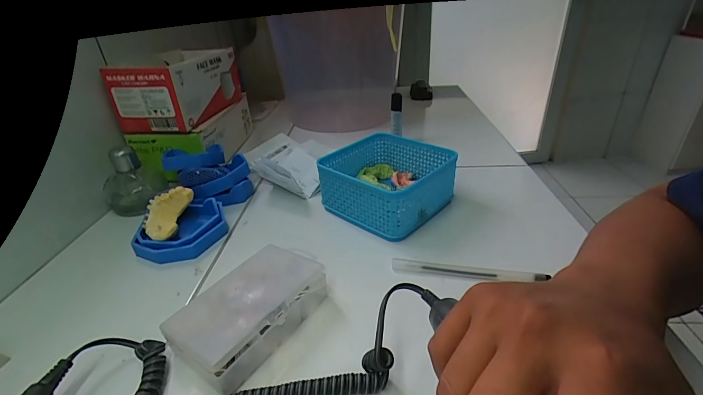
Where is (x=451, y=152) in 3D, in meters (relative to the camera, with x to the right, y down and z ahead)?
(0.121, -0.054, 0.426)

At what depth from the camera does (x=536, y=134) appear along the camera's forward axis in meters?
2.183

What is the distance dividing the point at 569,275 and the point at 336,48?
0.573 meters

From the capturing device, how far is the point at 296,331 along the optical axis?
0.954 ft

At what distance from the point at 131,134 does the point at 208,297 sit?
321 millimetres

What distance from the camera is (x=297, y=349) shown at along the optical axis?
11.04 inches

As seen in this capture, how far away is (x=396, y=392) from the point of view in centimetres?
24.2

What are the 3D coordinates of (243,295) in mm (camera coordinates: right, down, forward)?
(-86, 78, 278)

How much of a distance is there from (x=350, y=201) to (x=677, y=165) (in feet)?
7.716

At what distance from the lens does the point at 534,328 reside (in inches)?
5.58

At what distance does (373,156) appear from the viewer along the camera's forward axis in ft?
1.643

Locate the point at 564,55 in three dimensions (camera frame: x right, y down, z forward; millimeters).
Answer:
(1218, -813, 2008)

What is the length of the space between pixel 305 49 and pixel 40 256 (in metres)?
0.535

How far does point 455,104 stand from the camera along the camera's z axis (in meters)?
0.924

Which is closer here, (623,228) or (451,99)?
(623,228)

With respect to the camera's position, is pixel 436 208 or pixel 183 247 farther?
pixel 436 208

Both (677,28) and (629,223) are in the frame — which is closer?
(629,223)

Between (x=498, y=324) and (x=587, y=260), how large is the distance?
112 mm

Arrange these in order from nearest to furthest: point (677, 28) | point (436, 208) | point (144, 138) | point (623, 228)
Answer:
point (623, 228)
point (436, 208)
point (144, 138)
point (677, 28)

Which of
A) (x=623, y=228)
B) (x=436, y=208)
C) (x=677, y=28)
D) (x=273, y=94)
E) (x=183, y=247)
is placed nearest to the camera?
(x=623, y=228)

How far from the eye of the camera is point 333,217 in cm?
43.0

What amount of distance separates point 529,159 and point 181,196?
215.4cm

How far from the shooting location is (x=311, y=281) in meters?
0.303
